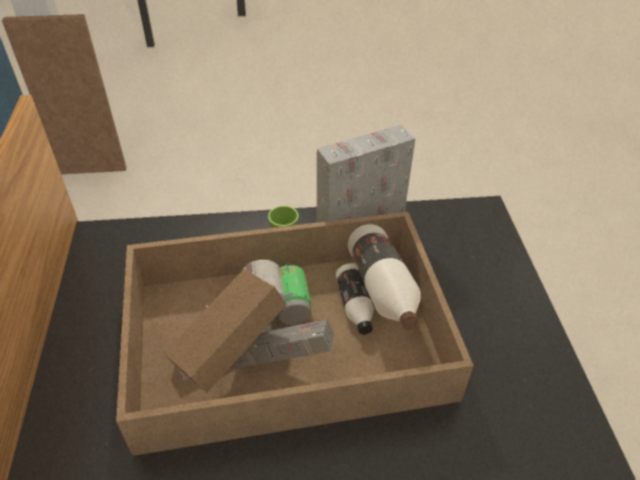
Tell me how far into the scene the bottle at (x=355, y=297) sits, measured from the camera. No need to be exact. Around 4 ft.
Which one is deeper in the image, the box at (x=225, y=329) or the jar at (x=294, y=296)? The jar.
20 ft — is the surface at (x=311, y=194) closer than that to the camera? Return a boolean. True
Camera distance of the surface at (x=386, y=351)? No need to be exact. Around 4 ft.
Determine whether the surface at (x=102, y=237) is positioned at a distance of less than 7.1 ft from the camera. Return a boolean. True
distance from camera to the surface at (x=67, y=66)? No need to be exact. Around 9 ft.
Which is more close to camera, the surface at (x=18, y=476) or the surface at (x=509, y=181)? The surface at (x=18, y=476).
